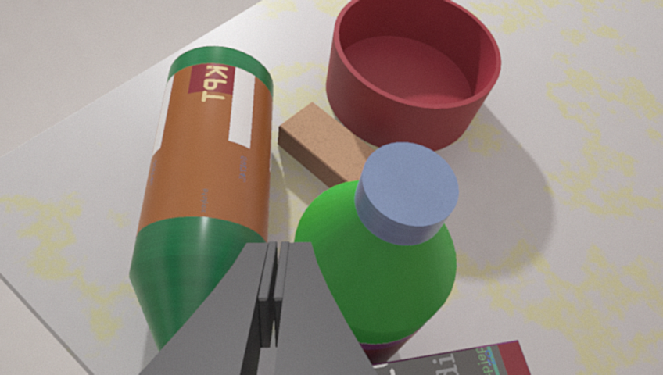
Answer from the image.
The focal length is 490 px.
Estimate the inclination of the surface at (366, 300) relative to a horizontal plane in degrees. 59
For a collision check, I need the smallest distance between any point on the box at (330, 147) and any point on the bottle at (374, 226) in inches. 2.0
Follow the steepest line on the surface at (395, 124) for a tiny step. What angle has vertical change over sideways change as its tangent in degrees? 89
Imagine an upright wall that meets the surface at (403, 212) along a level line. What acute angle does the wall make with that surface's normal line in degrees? 0
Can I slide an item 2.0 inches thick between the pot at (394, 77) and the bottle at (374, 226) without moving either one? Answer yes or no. yes
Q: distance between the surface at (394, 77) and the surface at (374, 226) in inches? 10.2
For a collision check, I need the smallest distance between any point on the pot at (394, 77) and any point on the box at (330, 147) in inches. 0.6
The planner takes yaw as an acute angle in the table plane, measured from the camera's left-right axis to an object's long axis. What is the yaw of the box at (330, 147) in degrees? 42
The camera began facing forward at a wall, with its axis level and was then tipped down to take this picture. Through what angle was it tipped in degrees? 57
